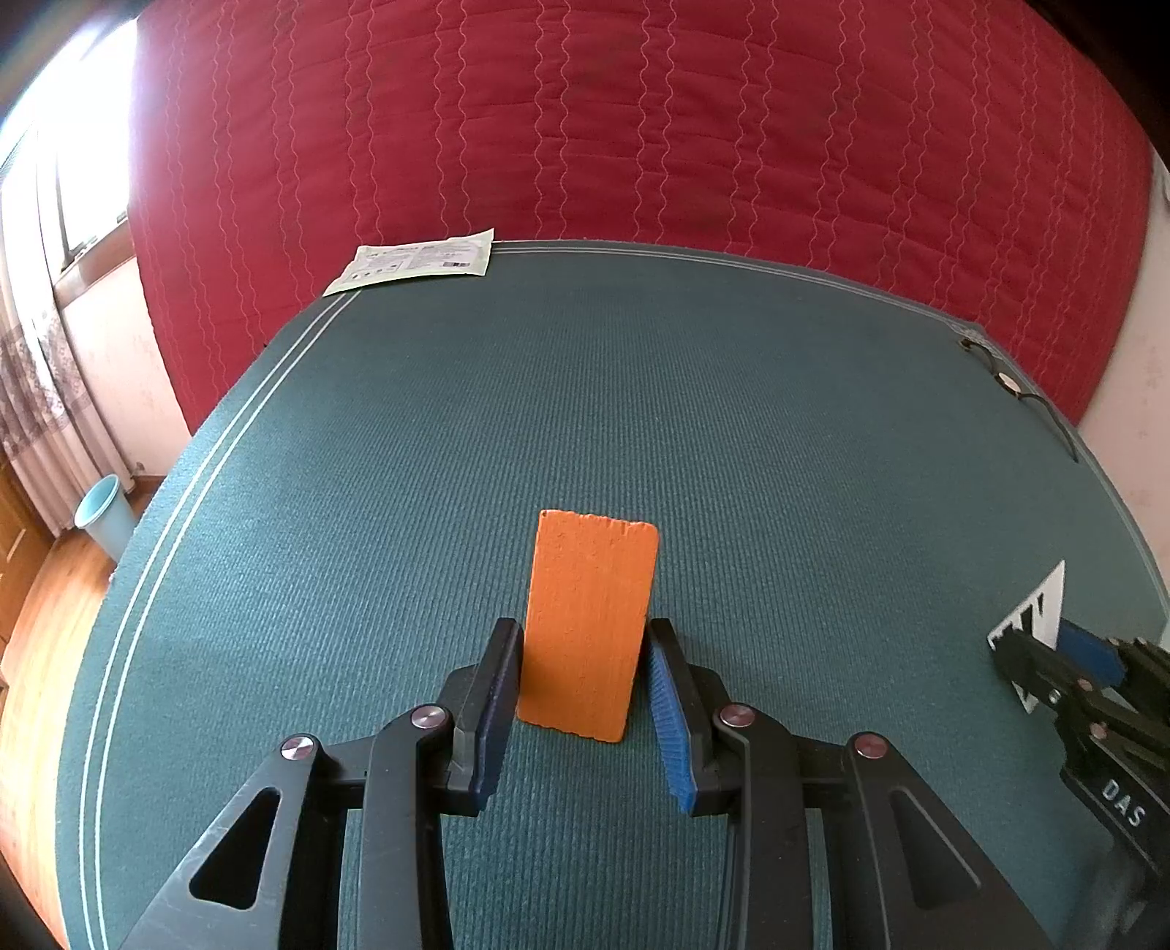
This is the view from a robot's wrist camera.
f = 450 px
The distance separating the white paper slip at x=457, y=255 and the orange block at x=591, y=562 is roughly 34.7 cm.
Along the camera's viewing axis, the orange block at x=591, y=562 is 10.3 cm out.
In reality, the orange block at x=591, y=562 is 2.8 cm wide.
